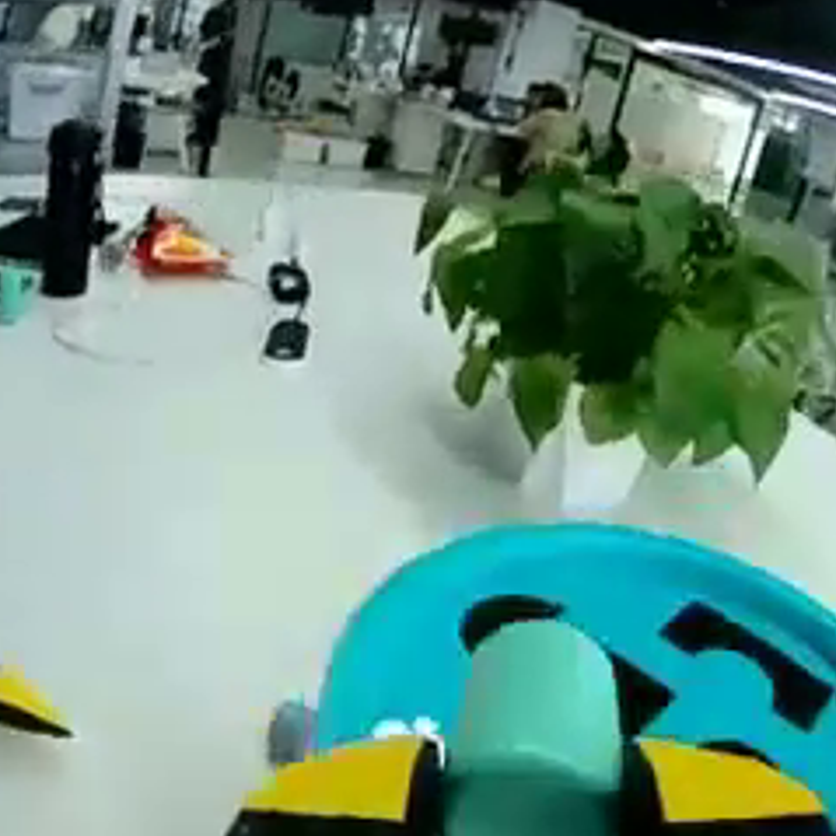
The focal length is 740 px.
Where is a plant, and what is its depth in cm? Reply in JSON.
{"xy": [634, 295], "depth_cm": 55.2}
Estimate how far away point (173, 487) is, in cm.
54.4
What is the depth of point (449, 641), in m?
0.212
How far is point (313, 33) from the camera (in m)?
6.049
